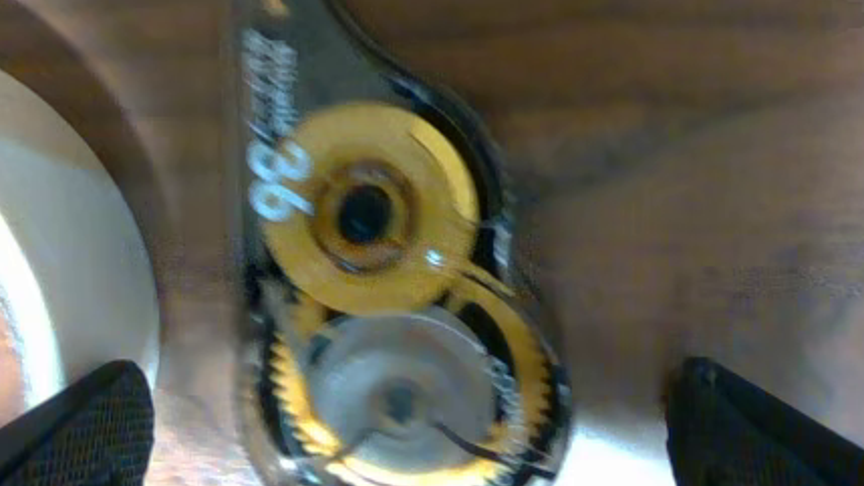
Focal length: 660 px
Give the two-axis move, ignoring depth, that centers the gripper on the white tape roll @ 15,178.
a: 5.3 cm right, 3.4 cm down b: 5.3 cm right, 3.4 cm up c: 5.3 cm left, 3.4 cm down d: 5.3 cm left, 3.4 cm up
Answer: d
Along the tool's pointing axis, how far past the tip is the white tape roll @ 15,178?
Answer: 0.8 cm
